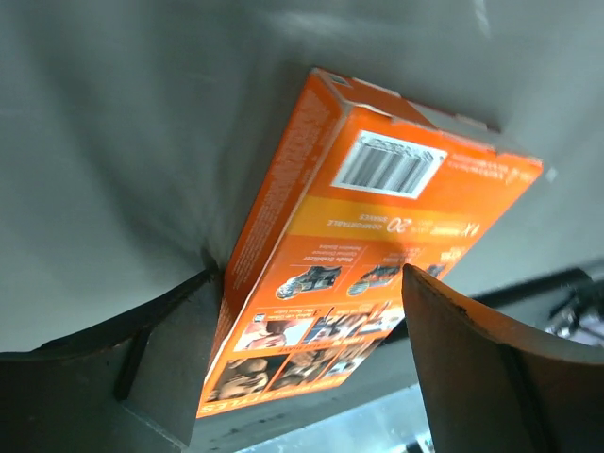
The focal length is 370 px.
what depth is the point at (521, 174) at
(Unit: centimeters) ~13.5 centimeters
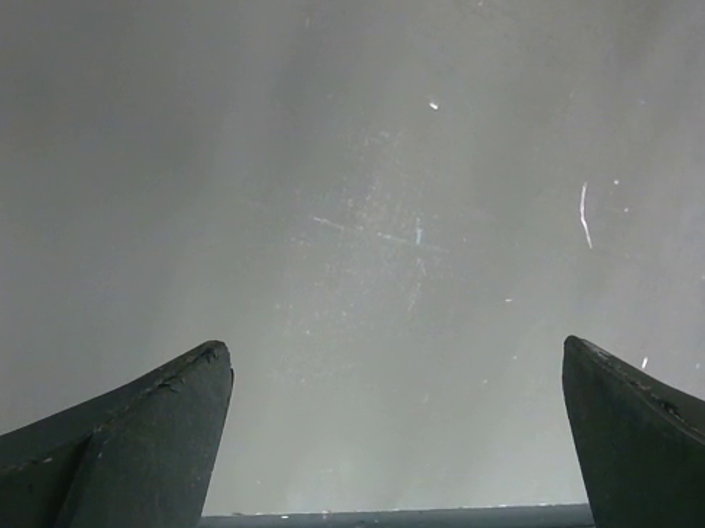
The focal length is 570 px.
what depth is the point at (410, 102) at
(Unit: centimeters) ~25.7 centimeters
